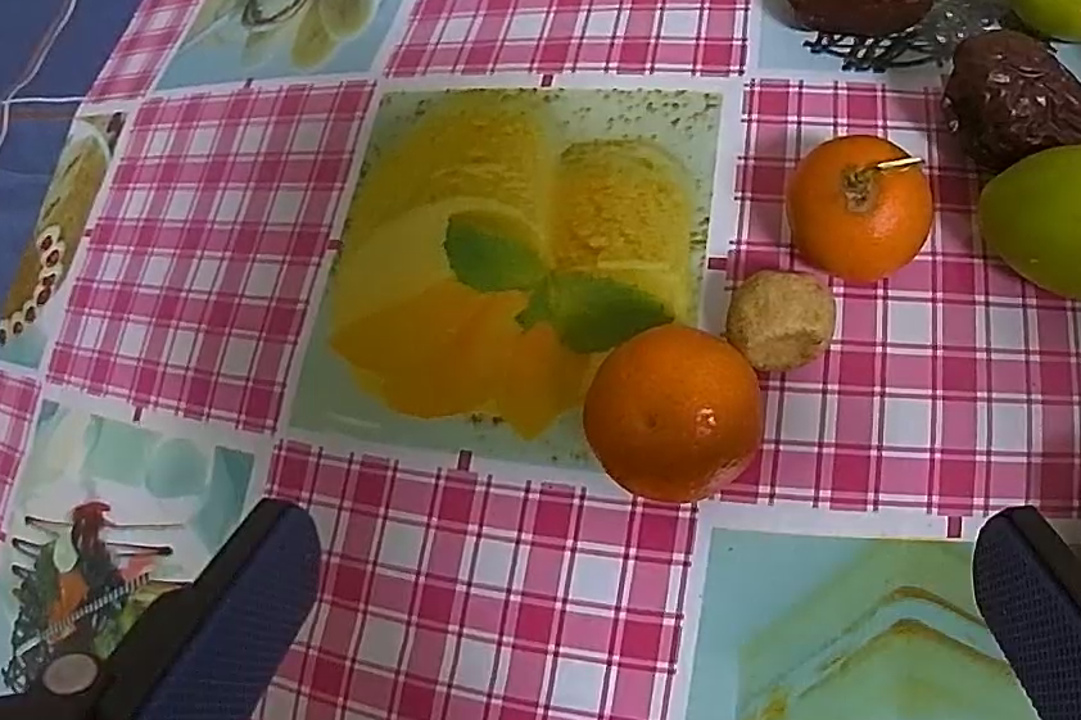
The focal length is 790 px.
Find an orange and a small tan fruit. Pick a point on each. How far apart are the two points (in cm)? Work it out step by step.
Orange: pixel (673, 411), depth ≈ 16.3 cm
Small tan fruit: pixel (779, 318), depth ≈ 17.8 cm
Difference across the image ≈ 3.1 cm
Depth difference = 17.8 − 16.3 = 1.5 cm
Distance = √(difference across the image² + depth difference²) = √(3.1² + 1.5²) = 3.4 cm
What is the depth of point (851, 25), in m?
0.220
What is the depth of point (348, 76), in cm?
26.1
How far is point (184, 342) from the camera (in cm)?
22.9
